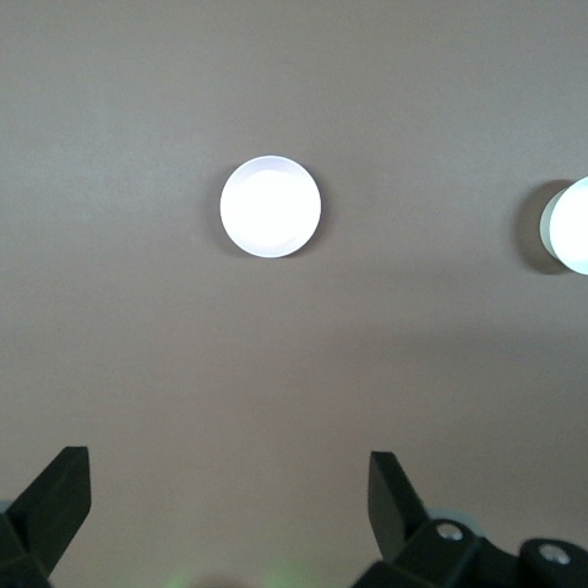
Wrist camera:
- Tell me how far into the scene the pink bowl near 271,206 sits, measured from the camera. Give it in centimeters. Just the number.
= 59.7
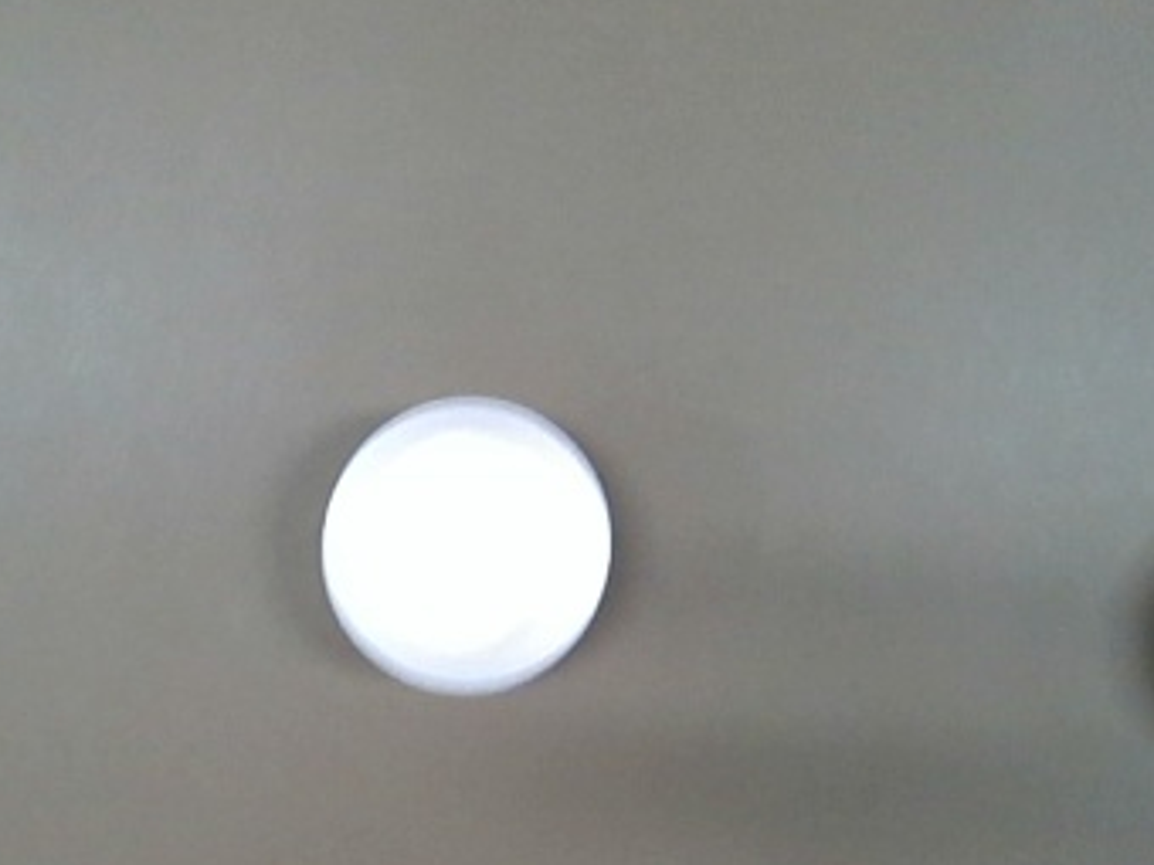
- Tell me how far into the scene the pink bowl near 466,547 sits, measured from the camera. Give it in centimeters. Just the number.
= 57.9
